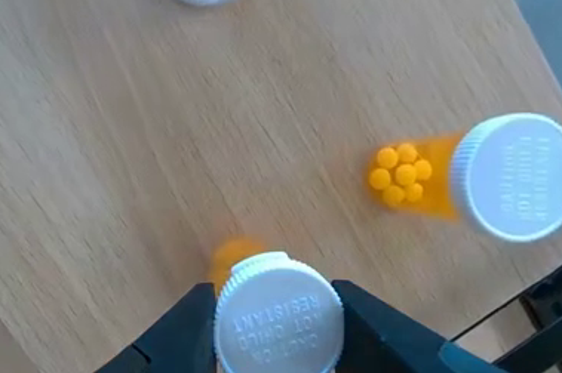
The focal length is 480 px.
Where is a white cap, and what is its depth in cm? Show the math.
Location: (516, 159)
Edges: (516, 114), (516, 240)
Size in pixels = 240 - 114 = 126 px
True size ≈ 2.5 cm
Distance = focal length × true size / size in pixels = 480 × 2.5 / 126 = 9.5 cm
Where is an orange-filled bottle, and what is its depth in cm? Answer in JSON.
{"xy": [491, 175], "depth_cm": 9.6}
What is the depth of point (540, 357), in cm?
13.3
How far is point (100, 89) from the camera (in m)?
0.146
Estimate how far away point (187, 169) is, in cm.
15.0
